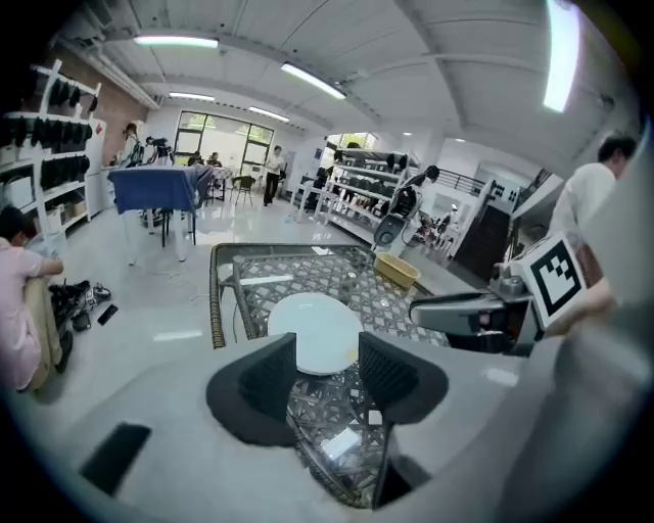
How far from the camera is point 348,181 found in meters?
3.377

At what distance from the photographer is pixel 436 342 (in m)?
0.297

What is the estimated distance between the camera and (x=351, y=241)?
309.9cm

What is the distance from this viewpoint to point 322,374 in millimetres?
172

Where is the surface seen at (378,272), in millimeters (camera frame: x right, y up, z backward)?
(190, -55, -542)

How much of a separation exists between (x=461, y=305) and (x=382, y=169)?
10.607 ft

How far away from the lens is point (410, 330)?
1.049ft

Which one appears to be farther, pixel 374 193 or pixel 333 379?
pixel 374 193

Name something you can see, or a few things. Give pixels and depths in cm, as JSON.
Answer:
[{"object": "plate", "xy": [315, 330], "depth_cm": 24.4}]

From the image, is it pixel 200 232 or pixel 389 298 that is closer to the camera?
pixel 389 298

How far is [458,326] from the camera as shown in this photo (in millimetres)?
120

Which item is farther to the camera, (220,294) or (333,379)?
(220,294)

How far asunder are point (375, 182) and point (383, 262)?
9.706 ft

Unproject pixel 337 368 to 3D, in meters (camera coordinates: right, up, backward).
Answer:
(0.016, -0.152, -0.183)

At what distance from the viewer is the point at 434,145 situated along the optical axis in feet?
7.183

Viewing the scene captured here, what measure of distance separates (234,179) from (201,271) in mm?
2701

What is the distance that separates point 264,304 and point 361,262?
0.409 m

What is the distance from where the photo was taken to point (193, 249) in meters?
1.335
